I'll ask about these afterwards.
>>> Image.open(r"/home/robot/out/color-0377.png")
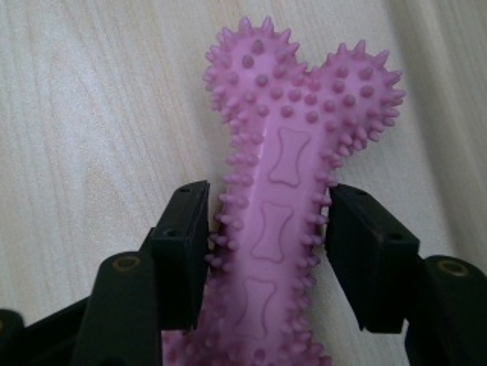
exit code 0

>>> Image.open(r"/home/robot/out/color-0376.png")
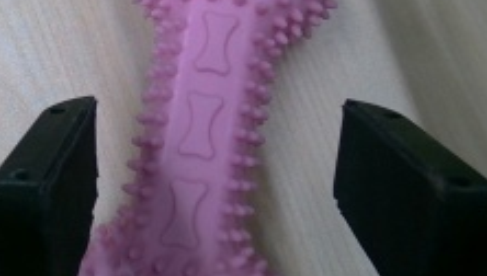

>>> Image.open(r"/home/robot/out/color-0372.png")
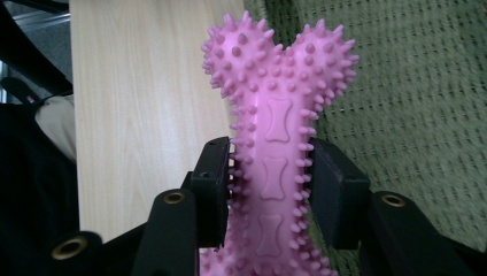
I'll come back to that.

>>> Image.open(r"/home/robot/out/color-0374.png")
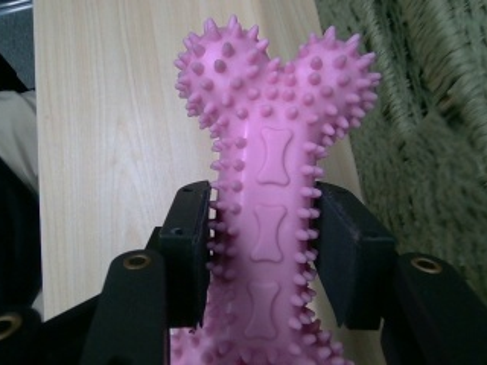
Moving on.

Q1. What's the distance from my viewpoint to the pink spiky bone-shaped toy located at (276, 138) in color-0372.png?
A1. 0.078 m

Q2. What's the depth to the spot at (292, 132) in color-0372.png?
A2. 0.079 m

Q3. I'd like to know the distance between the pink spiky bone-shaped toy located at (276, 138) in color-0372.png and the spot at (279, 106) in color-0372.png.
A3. 0.010 m

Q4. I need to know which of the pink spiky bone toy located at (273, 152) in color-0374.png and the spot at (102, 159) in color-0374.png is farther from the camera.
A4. the spot at (102, 159) in color-0374.png

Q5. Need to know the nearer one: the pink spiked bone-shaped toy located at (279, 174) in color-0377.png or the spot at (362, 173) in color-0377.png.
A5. the pink spiked bone-shaped toy located at (279, 174) in color-0377.png

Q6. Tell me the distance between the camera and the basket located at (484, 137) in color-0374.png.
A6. 0.103 m

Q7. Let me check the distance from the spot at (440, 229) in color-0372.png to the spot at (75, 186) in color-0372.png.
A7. 0.458 m

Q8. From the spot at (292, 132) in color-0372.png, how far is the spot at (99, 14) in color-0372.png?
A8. 0.381 m

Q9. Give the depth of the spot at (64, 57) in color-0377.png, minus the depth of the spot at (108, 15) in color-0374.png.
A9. -0.160 m

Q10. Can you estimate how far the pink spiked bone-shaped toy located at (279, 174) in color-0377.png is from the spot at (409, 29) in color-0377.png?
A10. 0.088 m

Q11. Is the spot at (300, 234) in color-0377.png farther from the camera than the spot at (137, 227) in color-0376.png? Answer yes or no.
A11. no

